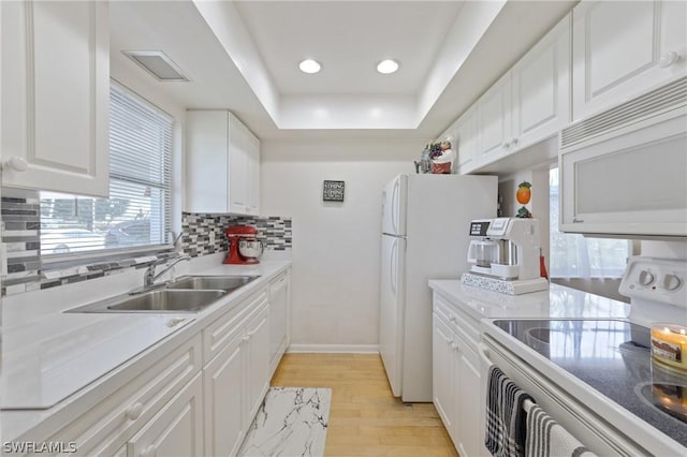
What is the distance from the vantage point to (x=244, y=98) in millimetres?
2105

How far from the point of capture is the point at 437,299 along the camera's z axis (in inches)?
78.5

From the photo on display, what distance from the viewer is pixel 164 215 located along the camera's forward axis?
2.17 m

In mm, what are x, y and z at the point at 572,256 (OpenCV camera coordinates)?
(2418, 300, 3096)

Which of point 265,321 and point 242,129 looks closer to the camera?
point 265,321

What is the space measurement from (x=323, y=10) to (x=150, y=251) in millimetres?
1856

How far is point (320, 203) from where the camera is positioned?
319cm

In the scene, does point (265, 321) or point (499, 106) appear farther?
point (265, 321)

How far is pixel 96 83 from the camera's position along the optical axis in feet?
3.18

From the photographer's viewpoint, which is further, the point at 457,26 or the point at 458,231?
the point at 458,231

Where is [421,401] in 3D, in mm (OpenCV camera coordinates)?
(586, 1306, 2211)

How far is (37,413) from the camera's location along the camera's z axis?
57 centimetres

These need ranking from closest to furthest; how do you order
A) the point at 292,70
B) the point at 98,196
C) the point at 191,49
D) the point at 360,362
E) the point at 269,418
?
1. the point at 98,196
2. the point at 191,49
3. the point at 269,418
4. the point at 292,70
5. the point at 360,362

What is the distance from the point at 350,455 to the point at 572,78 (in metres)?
2.20

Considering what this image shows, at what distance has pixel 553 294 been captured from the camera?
5.43ft

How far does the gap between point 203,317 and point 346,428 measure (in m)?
1.35

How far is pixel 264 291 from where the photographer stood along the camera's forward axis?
215cm

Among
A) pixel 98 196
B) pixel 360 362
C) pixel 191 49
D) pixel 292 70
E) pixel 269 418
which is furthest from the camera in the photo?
pixel 360 362

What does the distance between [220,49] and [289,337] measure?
262 cm

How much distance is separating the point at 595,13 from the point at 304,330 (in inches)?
123

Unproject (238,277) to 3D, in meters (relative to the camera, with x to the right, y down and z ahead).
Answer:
(-0.75, 0.35, 2.10)

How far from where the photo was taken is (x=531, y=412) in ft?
2.74

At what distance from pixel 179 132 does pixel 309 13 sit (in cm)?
130
